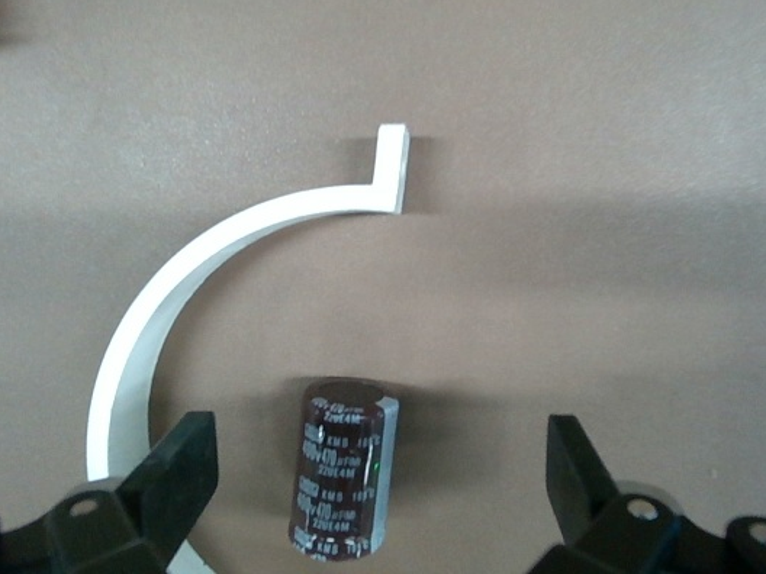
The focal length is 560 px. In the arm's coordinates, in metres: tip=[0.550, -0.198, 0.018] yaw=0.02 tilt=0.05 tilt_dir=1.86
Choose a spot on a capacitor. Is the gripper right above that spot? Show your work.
Capacitor: pixel (348, 413)
Spot straight below the gripper: (381, 444)
Gap right in the image ≈ -0.009 m
Gap up in the image ≈ 0.009 m
Image right, in the arm's axes = (cos(yaw), sin(yaw)) = (cos(0.02), sin(0.02)) = (1.000, 0.020)
Image up, in the arm's axes = (-sin(yaw), cos(yaw)) = (-0.020, 1.000)
Move = gap right · image right + gap up · image up = -0.009 · (1.000, 0.020) + 0.009 · (-0.020, 1.000) = (-0.009, 0.009) m
Goal = tip + move = (0.550, -0.198) + (-0.009, 0.009) = (0.541, -0.189) m
Length of the move = √((-0.009)² + 0.009²) = 0.013 m
Lined up (within 0.02 m)? 0.013 < 0.02, so yes
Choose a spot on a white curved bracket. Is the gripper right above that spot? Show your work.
White curved bracket: pixel (116, 428)
Spot straight below the gripper: (381, 444)
Gap right in the image ≈ -0.082 m
Gap up in the image ≈ 0.003 m
Image right, in the arm's axes = (cos(yaw), sin(yaw)) = (cos(0.02), sin(0.02)) = (1.000, 0.020)
Image up, in the arm's axes = (-sin(yaw), cos(yaw)) = (-0.020, 1.000)
Move = gap right · image right + gap up · image up = -0.082 · (1.000, 0.020) + 0.003 · (-0.020, 1.000) = (-0.082, 0.001) m
Goal = tip + move = (0.550, -0.198) + (-0.082, 0.001) = (0.468, -0.197) m
Length of the move = √((-0.082)² + 0.001²) = 0.082 m
Lined up (within 0.02 m)? 0.082 ≥ 0.02, so no
